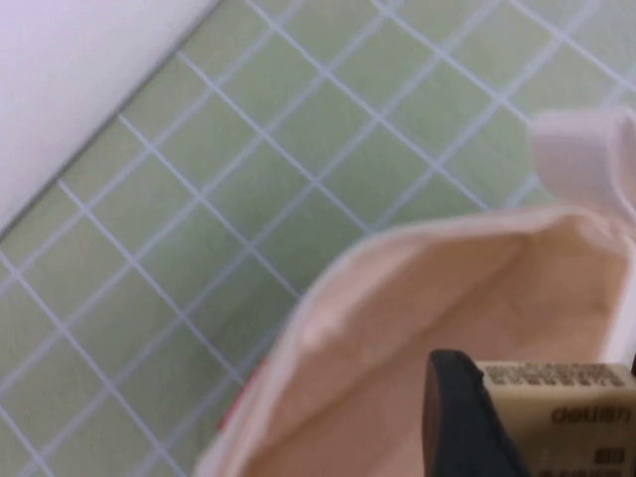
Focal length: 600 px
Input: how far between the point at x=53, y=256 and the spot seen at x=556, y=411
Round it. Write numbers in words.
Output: thirty-one centimetres
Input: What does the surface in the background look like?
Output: Green with pale grid lines
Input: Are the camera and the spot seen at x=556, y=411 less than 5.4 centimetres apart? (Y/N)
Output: N
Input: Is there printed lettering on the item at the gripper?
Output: Yes, there is printed lettering on the item.
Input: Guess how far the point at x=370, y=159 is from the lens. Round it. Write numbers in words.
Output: thirty-three centimetres
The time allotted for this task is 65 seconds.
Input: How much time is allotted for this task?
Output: 65 seconds
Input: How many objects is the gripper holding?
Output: The gripper is holding one object.
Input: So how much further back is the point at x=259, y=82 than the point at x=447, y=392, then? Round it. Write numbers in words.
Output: twenty-six centimetres
